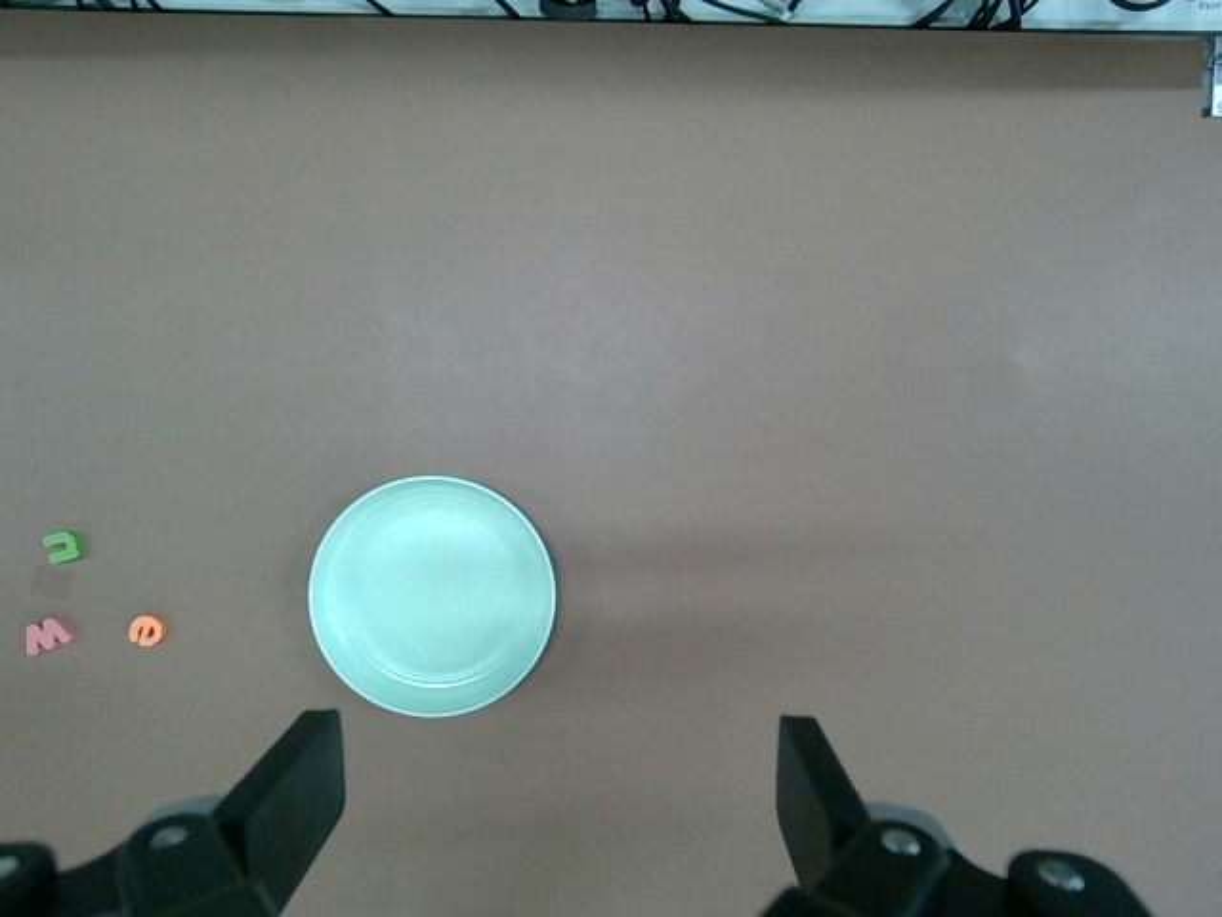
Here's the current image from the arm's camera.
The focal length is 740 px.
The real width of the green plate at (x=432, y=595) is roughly 20 cm.
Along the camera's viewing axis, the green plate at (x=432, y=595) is 62 cm out.
